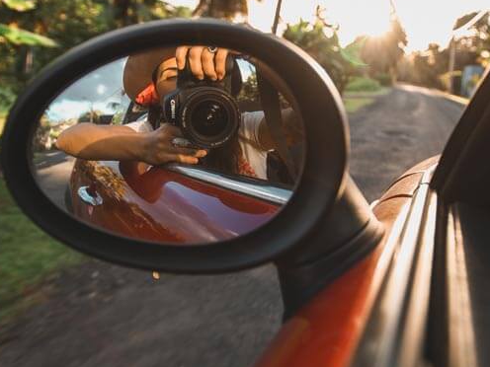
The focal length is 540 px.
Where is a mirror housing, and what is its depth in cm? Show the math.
Position in the image: (249, 245)
Edges: (6, 123), (365, 200)
Span in the image = sqrt((365 - 6)^2 + (200 - 123)^2) = 367 px
Physical span ≈ 18.8 cm
Distance from the camera = focal length * physical span / span in the image = 540 * 18.8 / 367 = 27.7 cm
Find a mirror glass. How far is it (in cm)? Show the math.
Position in the image: (172, 145)
Edges: (32, 153), (302, 137)
Span in the image = sqrt((302 - 32)^2 + (153 - 137)^2) = 270 px
Physical span ≈ 17.7 cm
Distance from the camera = focal length * physical span / span in the image = 540 * 17.7 / 270 = 35.4 cm
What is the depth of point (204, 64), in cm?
30.6
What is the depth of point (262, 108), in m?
0.309
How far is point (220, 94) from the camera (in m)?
0.310
